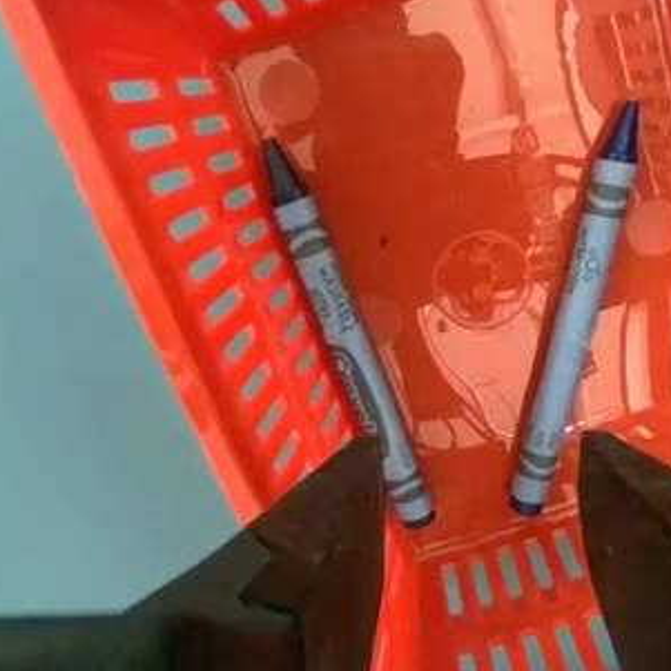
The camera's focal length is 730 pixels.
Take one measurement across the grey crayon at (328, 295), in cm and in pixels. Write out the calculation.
Real size ≈ 9.1 cm
Edge pixels: (265, 141), (423, 524)
Apparent size = √((423 − 265)² + (524 − 141)²) = 414 px
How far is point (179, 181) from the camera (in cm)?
11.2
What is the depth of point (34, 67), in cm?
9.0
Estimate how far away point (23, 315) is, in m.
0.16
